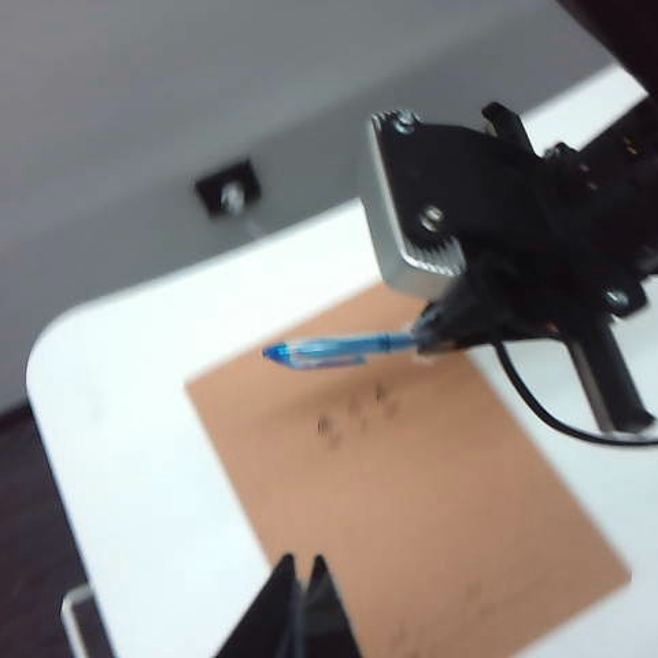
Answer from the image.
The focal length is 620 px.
the notebook at <418, 509> camera depth ... 377 mm
the notebook at <418, 509> offset left or right ... right by 42 mm
